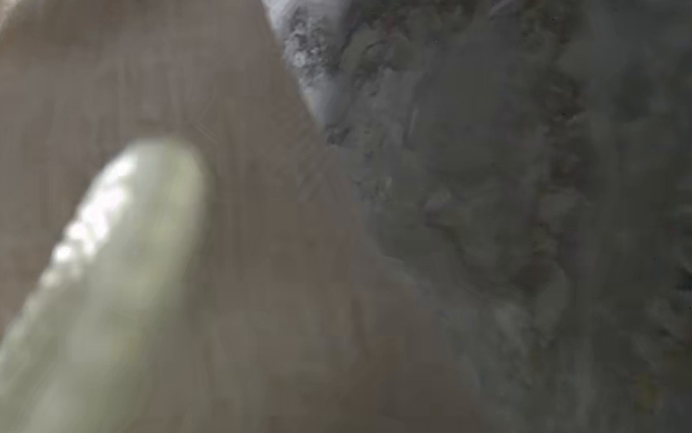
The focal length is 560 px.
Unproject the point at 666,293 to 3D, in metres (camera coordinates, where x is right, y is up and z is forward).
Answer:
(0.060, -0.014, 0.139)

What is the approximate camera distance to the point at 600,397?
156mm

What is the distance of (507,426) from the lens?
0.602 feet

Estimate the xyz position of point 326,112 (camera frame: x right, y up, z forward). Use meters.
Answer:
(-0.011, 0.043, 0.252)

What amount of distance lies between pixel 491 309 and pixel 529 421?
0.093 feet

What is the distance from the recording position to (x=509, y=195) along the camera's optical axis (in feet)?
0.561

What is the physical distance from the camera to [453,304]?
0.196 metres

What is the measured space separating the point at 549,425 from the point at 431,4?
114mm

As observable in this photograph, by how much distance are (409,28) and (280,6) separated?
10.5 cm

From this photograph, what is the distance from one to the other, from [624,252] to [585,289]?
0.013 meters

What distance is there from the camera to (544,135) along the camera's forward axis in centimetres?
15.8

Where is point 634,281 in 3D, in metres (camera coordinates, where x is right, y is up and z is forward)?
(0.057, -0.012, 0.144)

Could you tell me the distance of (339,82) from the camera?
23.8 cm

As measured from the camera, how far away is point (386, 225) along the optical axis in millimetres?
222

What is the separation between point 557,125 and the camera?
155 mm

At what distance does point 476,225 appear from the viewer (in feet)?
0.598
